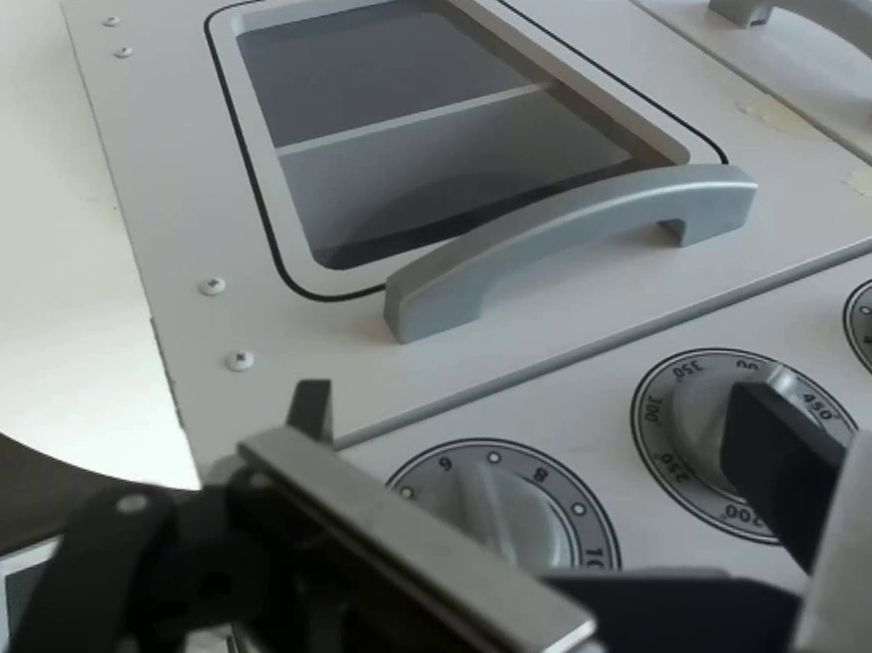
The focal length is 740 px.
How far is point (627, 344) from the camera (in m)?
0.214
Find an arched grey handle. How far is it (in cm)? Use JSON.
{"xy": [695, 198], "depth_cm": 22.4}
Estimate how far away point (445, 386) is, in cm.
20.3
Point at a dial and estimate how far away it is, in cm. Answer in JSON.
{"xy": [490, 484], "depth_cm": 16.8}
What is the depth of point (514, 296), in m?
0.225
